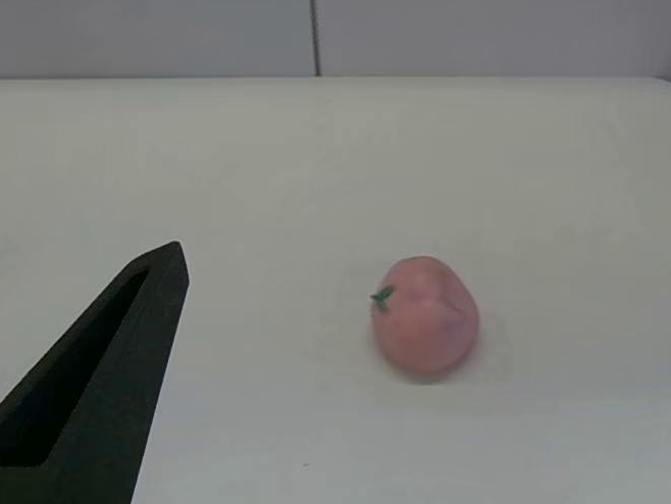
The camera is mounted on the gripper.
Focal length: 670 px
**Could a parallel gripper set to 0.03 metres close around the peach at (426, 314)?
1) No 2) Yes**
1)

